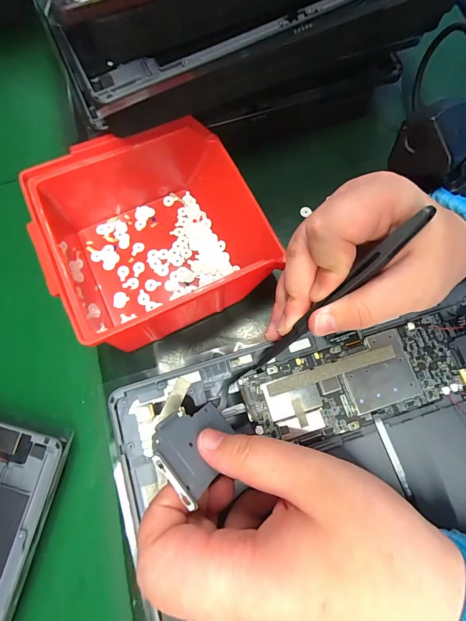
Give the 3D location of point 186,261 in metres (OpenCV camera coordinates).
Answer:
(-0.036, -0.038, 0.245)

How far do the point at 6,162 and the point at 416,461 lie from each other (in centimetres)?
78.1

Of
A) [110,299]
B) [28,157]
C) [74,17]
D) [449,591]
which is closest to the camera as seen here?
[449,591]

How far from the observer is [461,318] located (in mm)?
186

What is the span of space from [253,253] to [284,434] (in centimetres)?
12.3

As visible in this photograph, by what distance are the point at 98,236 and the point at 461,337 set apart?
10.21 inches

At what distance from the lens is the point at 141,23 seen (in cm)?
16.7

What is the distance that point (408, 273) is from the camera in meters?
0.147

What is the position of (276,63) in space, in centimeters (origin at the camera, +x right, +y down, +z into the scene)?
(2.7, -15.3, 19.6)

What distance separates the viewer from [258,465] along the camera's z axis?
0.125 m

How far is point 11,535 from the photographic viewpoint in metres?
0.224

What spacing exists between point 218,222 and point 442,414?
0.639ft

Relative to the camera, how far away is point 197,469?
0.136 m

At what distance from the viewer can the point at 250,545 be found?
0.338ft

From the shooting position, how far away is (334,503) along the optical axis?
10.9cm

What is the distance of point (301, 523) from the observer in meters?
0.108

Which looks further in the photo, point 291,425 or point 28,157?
point 28,157

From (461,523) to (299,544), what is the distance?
0.388 feet

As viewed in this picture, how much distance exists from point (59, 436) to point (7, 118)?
2.045 feet

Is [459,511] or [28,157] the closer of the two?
[459,511]

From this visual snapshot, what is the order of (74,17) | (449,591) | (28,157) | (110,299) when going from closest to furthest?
(449,591) < (74,17) < (110,299) < (28,157)

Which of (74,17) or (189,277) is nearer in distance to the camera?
(74,17)

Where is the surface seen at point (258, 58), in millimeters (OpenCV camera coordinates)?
(15, -149, 188)
